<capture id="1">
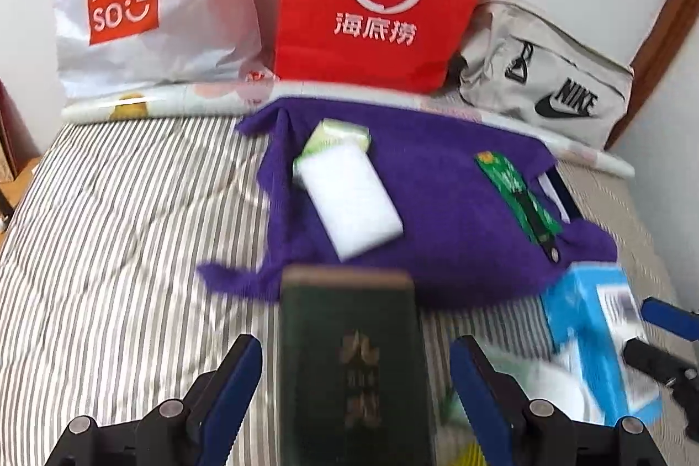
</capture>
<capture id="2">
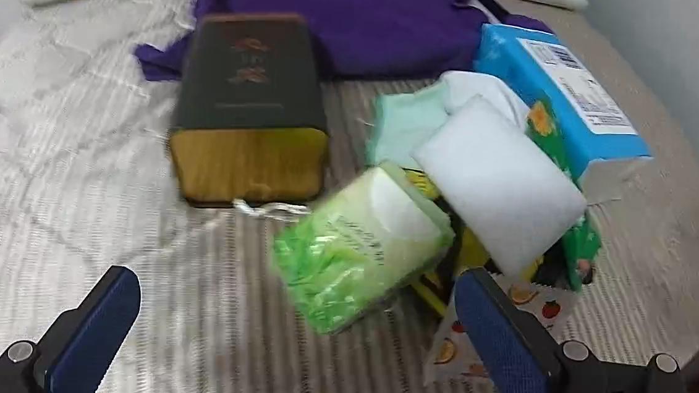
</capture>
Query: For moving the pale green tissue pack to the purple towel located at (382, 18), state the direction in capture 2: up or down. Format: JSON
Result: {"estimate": "up"}
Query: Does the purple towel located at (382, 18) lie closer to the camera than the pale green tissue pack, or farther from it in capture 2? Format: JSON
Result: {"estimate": "farther"}
